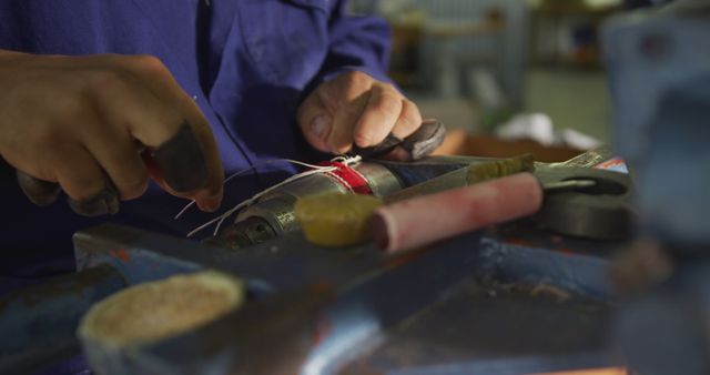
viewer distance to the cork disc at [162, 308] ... 50.4cm.
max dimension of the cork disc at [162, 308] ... 8.2cm.
